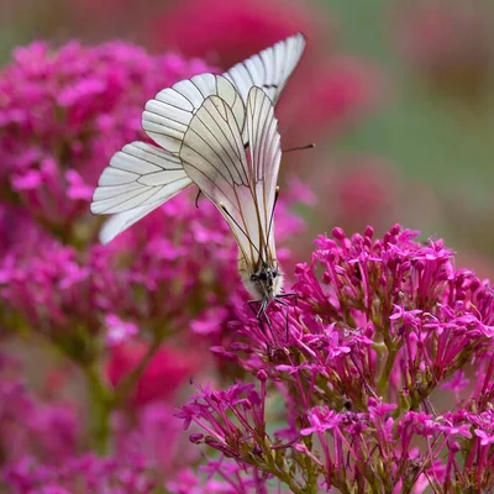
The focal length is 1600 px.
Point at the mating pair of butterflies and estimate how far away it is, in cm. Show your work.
Position in the image: (213, 157)
Opposite edges: (109, 241), (292, 36)
Apparent size = √((292 − 109)² + (241 − 36)²) = 275 px
Real size ≈ 4.8 cm
Distance from the camera = focal length × real size / apparent size = 1600 × 4.8 / 275 = 27.9 cm
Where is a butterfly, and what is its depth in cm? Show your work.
Position in the image: (241, 180)
Opposite edges: (224, 99), (263, 314)
Apparent size = √((263 − 224)² + (314 − 99)²) = 219 px
Real size ≈ 3.8 cm
Distance from the camera = focal length × real size / apparent size = 1600 × 3.8 / 219 = 27.8 cm
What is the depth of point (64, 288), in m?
0.305
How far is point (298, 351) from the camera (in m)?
0.264
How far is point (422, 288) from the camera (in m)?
0.265
